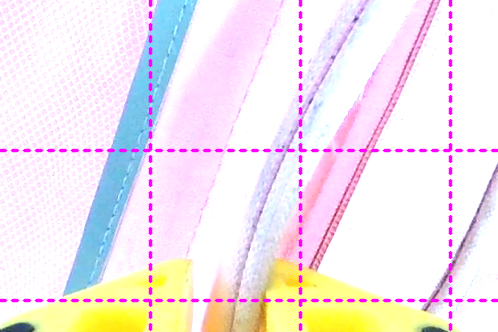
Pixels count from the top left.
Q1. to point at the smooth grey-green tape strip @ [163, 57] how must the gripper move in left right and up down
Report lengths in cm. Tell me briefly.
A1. Translate 1.8 cm to the left and 2.3 cm up.

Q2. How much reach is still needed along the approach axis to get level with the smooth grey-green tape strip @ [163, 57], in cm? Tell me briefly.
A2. 5.1 cm ahead.

